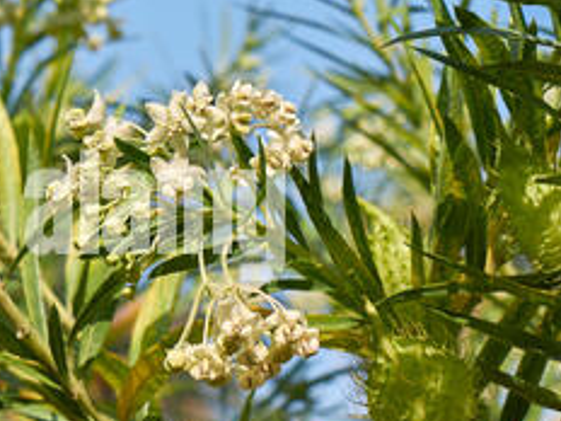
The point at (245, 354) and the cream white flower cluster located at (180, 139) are 66 mm apart.
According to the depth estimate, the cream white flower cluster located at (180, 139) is 539 mm from the camera.
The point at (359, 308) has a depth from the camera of 563 mm.
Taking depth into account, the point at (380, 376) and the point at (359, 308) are 26 mm apart.
